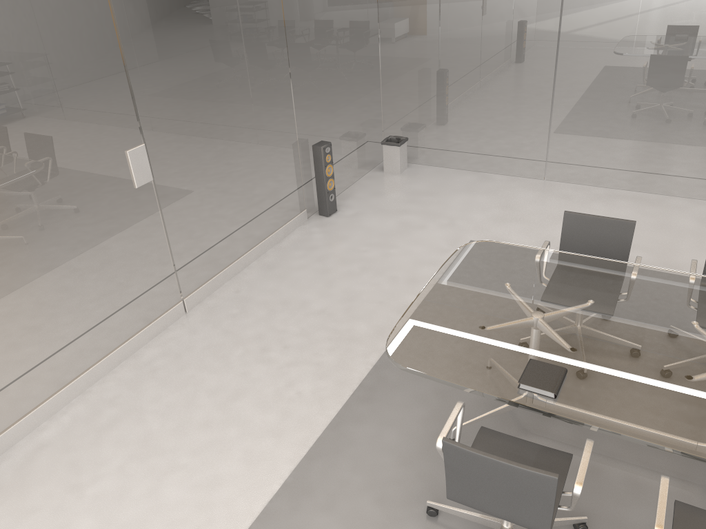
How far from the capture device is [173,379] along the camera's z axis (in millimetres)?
3924

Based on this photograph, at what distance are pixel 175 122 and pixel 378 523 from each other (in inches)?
112

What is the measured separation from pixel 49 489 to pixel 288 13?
152 inches

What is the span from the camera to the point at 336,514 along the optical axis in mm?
2950

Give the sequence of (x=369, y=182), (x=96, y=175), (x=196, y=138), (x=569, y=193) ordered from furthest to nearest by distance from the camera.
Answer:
1. (x=369, y=182)
2. (x=569, y=193)
3. (x=196, y=138)
4. (x=96, y=175)

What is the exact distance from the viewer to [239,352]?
4126 mm

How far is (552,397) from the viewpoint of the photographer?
2527 millimetres

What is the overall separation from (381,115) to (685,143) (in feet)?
10.0

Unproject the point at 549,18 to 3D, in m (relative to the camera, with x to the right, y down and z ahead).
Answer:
(1.80, -2.26, 5.60)

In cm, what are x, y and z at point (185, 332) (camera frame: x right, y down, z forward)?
(-119, 49, 437)

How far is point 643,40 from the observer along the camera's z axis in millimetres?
5325

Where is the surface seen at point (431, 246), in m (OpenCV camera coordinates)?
(0.67, -0.15, 5.24)

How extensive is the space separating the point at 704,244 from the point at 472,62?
276 cm

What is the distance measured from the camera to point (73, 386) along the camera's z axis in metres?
3.79

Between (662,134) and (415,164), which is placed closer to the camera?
(662,134)

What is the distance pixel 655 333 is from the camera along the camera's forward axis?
9.38ft

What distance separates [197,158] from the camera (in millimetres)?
4387

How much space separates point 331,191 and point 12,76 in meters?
3.14

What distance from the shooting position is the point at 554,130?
238 inches

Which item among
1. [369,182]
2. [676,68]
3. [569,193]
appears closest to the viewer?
[676,68]

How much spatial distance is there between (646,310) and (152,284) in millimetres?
3087

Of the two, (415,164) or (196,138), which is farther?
(415,164)

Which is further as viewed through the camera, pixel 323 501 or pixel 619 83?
pixel 619 83
